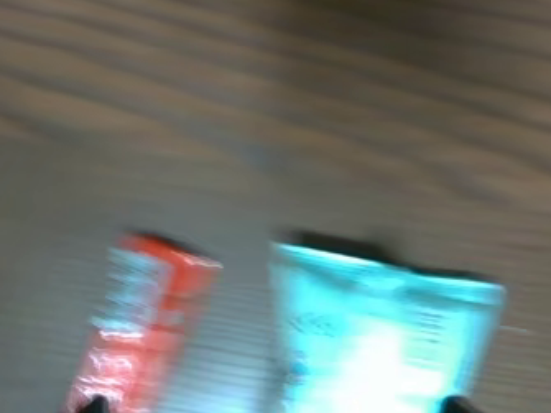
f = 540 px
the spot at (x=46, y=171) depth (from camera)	22.4 centimeters
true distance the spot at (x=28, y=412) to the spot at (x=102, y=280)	7.0 centimeters
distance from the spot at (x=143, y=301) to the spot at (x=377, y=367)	9.8 centimeters
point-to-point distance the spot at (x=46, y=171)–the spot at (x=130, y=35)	6.6 centimeters
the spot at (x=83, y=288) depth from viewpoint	22.7 centimeters
